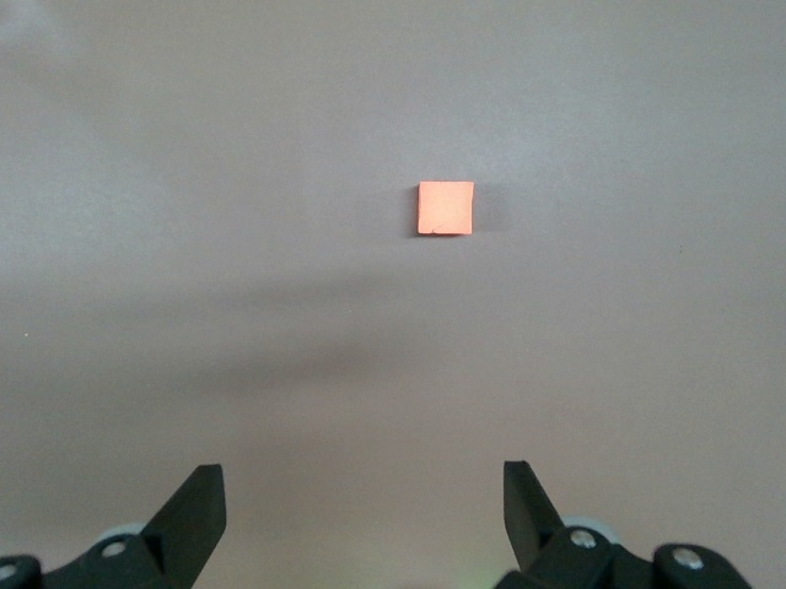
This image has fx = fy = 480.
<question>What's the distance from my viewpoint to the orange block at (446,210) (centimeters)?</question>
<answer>57.3 cm</answer>
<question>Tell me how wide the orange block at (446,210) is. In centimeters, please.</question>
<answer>7.0 cm</answer>
